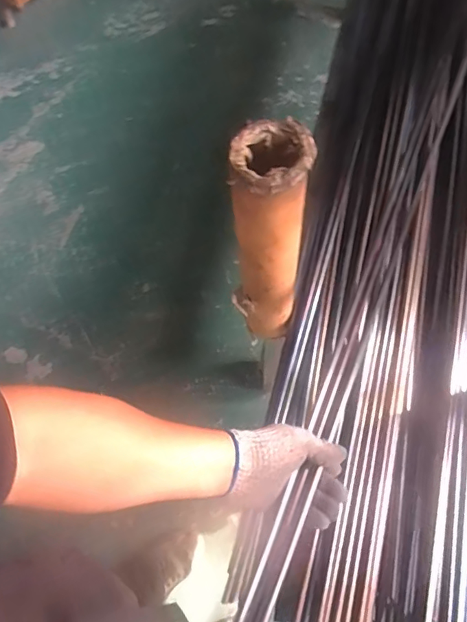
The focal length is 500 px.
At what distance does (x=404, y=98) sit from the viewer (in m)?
1.096

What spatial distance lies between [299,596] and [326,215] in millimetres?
700

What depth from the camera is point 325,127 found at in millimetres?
1177

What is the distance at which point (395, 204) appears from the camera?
101.2 cm

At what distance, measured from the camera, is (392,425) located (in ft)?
2.723

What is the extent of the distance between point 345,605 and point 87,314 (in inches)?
47.71

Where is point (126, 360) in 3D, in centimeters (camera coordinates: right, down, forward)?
(-33.9, 15.6, 157.2)

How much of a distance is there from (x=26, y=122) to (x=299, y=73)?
1.110 meters

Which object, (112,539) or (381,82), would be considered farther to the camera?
(112,539)

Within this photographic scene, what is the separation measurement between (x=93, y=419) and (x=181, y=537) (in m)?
1.039

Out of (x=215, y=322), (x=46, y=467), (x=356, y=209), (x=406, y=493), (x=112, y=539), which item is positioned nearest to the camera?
(x=46, y=467)

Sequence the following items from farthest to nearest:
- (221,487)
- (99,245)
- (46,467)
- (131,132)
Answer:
(131,132) > (99,245) > (221,487) > (46,467)

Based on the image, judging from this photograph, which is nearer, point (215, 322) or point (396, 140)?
point (396, 140)

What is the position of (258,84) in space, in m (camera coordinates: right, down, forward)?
(0.102, -0.923, 2.017)

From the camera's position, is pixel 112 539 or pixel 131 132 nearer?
pixel 112 539

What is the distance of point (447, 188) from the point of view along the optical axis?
3.329 feet

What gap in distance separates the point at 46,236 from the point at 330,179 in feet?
3.763

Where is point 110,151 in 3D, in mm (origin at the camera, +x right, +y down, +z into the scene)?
(-480, -622, 1931)

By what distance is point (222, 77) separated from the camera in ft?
6.756

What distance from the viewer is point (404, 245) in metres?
0.985

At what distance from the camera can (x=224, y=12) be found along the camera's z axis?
217.9cm

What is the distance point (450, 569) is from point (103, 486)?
55.5cm

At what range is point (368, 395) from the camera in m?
0.859
